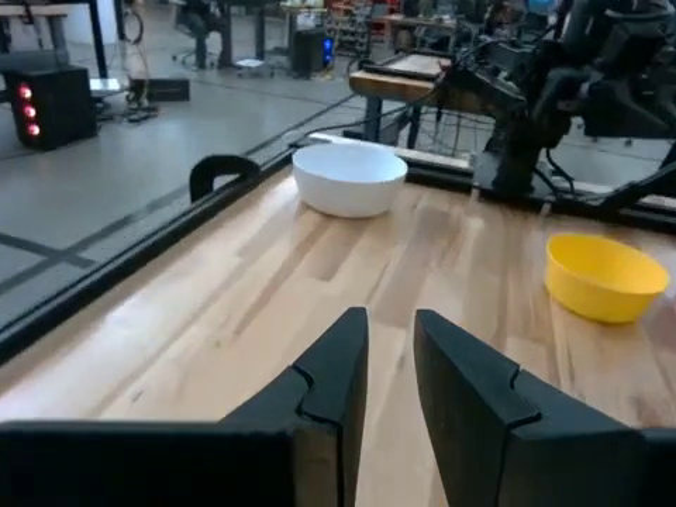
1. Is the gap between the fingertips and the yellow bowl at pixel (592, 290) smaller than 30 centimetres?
no
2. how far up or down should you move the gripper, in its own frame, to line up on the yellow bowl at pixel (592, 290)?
down by 12.4 centimetres
